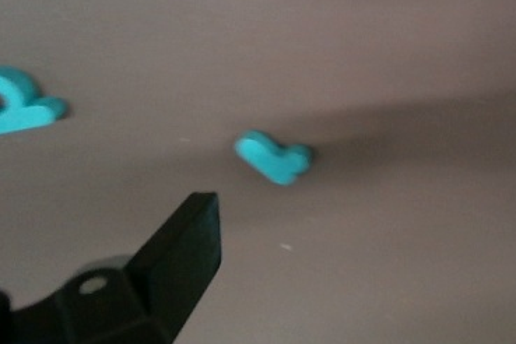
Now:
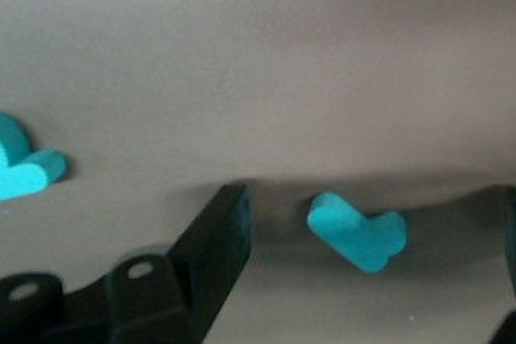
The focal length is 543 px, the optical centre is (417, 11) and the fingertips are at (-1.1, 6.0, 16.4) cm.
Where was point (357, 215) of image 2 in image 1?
[274, 147]
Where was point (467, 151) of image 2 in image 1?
[363, 100]
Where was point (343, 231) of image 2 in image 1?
[262, 157]
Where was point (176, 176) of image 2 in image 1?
[150, 116]
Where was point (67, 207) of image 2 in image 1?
[65, 139]
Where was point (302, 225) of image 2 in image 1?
[232, 153]
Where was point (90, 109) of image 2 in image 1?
[88, 65]
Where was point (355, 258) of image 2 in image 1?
[271, 174]
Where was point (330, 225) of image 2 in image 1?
[253, 154]
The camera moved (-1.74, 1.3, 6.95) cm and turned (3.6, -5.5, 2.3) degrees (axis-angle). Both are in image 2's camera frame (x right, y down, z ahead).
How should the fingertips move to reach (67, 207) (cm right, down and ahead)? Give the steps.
In image 1: (65, 139)
Lens distortion: small
With the camera's turn undone = (65, 139) rotated by (-3.6, 5.5, -2.3) degrees = (135, 180)
Disparity in x = 135 - 67 = 68 px
Pixels from centre = 135 - 417 = -282 px
Depth = (focal length * move right - pixels from centre * move ahead) / disparity = (543 * (-1.74) - (-282) * 6.95) / 68 = (-944.82 - (-1959.9)) / 68 = 1015.08 / 68 = 14.9 cm
Right of the camera: about -9.7 cm
Down from the camera: about 5.5 cm
From the fingertips = (right, down, depth) - fingertips = (-9.7, 5.5, 14.9) - (-1.1, 6.0, 16.4) = (-8.6, -0.5, -1.5) cm
Would closing now pinch that exact spot? no
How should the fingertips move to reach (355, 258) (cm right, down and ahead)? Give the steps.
In image 1: (271, 174)
Lens distortion: small
With the camera's turn undone = (271, 174) rotated by (-3.6, 5.5, -2.3) degrees = (330, 213)
Disparity in y = 213 - 258 = -45 px
Pixels from centre = 213 - 11 = 202 px
Depth = (focal length * move down - pixels from centre * move ahead) / disparity = (543 * 1.3 - 202 * 6.95) / (-45) = (705.9 - 1403.9) / (-45) = -698 / (-45) = 15.5 cm
Right of the camera = (x - centre x) * depth / focal length = (355 - 417) * 15.5 / 543 = -1.8 cm
Down from the camera = (y - centre y) * depth / focal length = (258 - 11) * 15.5 / 543 = 7.1 cm
From the fingertips = (right, down, depth) - fingertips = (-1.8, 7.1, 15.5) - (-1.1, 6.0, 16.4) = (-0.7, 1.1, -0.9) cm
Would closing now pinch that exact spot? yes
